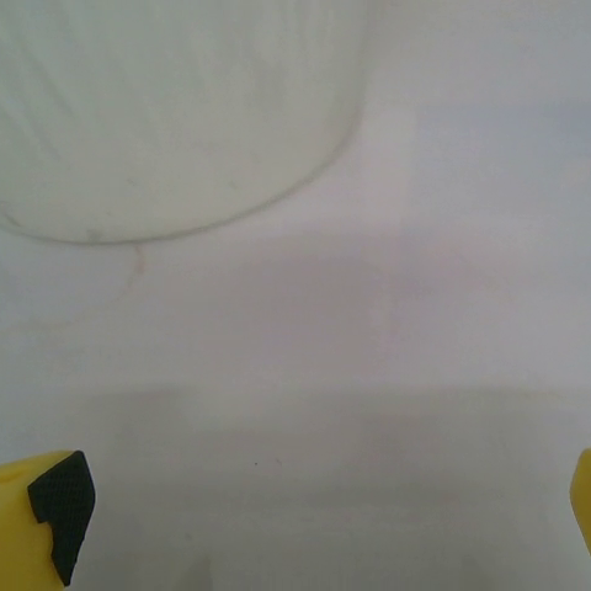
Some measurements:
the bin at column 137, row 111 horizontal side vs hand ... left
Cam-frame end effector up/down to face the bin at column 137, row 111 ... up
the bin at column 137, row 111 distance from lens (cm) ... 16
